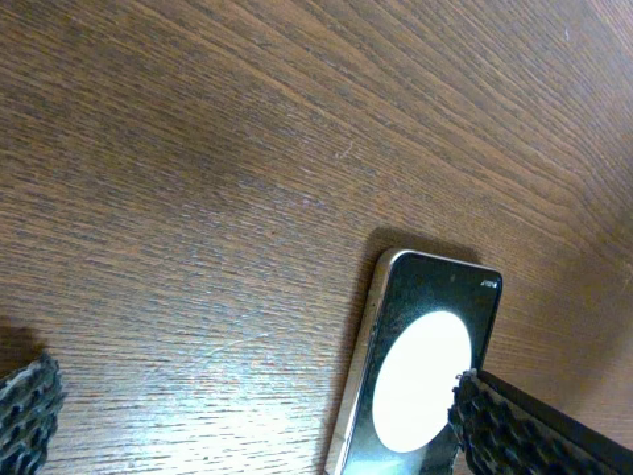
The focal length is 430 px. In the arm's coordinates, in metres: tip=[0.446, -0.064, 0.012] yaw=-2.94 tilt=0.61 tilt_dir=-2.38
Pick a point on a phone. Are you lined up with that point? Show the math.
Phone: pixel (435, 294)
Where the gripper would land if lowered straight down: (207, 344)
Offset right in the image ~ 0.088 m
Offset up in the image ~ 0.003 m
Image right, in the arm's axes = (cos(yaw), sin(yaw)) = (cos(-2.94), sin(-2.94)) = (-0.980, -0.200)
Image up, in the arm's axes = (-sin(yaw), cos(yaw)) = (0.200, -0.980)
Move = offset right * image right + offset up * image up = 0.088 * (-0.980, -0.200) + 0.003 * (0.200, -0.980) = (-0.086, -0.021) m
Target = tip + move = (0.446, -0.064) + (-0.086, -0.021) = (0.360, -0.085) m
Distance to move = sqrt((-0.086)**2 + (-0.021)**2) = 0.089 m
Lined up (within 0.02 m)? 0.089 >= 0.02, so no
